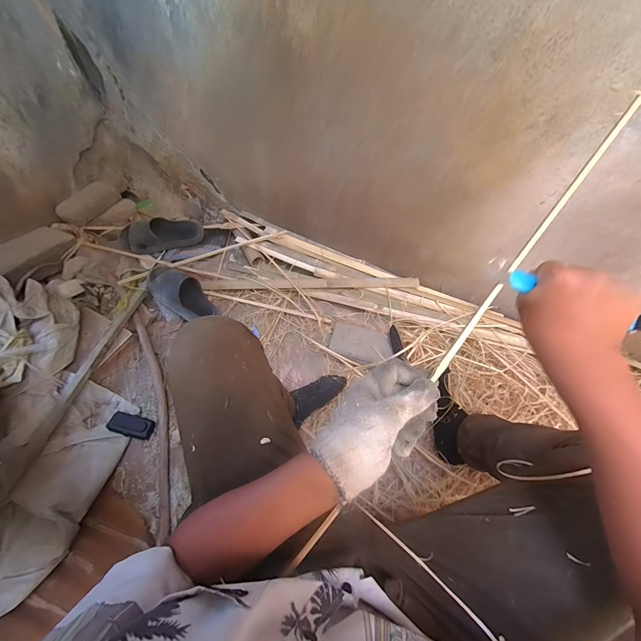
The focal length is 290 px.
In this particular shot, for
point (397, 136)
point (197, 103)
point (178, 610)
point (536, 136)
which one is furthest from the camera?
point (197, 103)

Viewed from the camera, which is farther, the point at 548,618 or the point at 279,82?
the point at 279,82

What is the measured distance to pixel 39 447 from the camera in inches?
26.13

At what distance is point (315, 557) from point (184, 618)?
0.584ft

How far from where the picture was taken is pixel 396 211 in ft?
2.695

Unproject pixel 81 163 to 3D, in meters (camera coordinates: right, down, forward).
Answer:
(-0.835, -0.550, 1.001)

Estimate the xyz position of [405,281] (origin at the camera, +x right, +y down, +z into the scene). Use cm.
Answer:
(27.9, -12.8, 93.6)

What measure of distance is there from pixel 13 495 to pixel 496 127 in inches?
48.30

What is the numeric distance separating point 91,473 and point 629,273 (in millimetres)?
1288

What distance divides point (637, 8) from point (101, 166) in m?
1.399

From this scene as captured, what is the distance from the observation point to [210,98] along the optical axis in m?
0.799

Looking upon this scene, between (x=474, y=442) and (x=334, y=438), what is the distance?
482 millimetres

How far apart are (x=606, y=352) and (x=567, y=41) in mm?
494

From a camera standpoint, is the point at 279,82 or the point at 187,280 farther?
the point at 187,280

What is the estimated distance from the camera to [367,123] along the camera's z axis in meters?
0.656

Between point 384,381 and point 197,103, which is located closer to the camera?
point 384,381

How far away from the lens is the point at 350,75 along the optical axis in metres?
0.600

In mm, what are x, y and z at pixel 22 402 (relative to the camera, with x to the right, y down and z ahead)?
(-703, 193, 674)

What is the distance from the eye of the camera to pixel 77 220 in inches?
37.90

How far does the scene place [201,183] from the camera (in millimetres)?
1068

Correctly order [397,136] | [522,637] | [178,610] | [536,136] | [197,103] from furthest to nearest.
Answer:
[197,103]
[397,136]
[536,136]
[522,637]
[178,610]

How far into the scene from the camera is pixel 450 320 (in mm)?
863

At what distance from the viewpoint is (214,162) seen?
3.202 feet
